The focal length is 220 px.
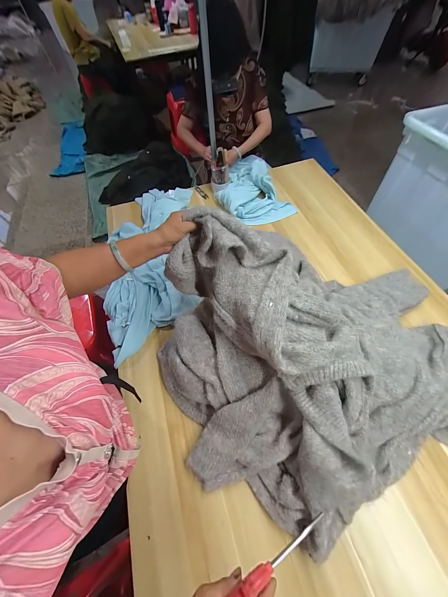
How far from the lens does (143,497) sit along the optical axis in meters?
0.488

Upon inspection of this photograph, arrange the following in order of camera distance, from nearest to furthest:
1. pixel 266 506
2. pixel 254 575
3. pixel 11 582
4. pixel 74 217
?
pixel 11 582 < pixel 254 575 < pixel 266 506 < pixel 74 217

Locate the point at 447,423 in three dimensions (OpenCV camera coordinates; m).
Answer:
(0.489, 0.273, 0.488)

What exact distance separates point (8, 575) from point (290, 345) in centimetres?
38.3

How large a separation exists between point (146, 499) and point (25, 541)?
38.6 cm

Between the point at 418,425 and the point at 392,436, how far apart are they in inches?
2.38

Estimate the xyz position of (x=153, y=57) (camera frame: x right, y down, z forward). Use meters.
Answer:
(-0.540, -1.835, 1.699)

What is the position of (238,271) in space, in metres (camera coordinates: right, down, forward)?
(0.030, -0.057, 0.478)

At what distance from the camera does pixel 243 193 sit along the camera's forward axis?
0.903m

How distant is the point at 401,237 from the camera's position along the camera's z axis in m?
1.295

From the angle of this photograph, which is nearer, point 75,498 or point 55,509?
point 55,509

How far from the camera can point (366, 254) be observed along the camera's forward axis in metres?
0.817

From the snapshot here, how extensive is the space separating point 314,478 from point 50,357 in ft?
1.502

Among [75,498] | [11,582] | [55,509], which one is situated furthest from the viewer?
[75,498]

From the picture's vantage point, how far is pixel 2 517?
167mm

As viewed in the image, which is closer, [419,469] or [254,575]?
[254,575]

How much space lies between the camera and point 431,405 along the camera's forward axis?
1.587ft

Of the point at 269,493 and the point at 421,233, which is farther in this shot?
the point at 421,233

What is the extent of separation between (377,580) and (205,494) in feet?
1.132

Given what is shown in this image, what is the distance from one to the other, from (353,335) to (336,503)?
0.960ft

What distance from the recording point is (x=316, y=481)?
1.285ft

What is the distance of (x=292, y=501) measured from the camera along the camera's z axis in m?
0.425

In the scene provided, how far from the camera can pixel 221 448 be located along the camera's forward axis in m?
0.472
